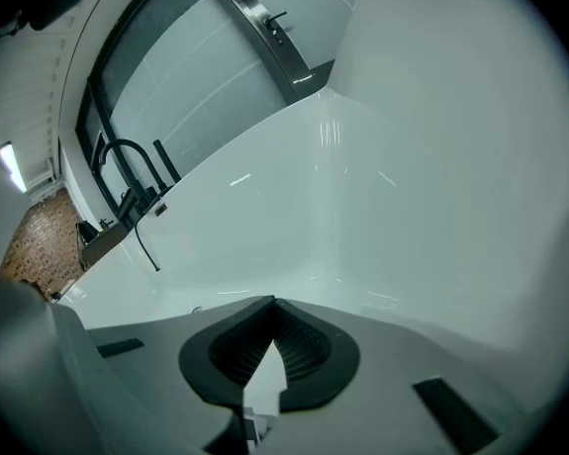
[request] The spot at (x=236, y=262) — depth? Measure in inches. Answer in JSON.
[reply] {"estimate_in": 20.2}
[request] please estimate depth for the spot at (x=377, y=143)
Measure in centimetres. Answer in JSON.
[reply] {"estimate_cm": 27.3}
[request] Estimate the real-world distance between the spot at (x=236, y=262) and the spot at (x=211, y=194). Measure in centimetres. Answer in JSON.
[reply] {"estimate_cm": 24.9}
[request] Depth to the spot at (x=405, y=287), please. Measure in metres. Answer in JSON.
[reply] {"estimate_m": 0.328}
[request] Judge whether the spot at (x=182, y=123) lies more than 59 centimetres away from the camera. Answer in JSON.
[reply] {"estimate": true}
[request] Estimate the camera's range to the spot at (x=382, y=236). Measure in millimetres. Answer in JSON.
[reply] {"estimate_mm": 331}
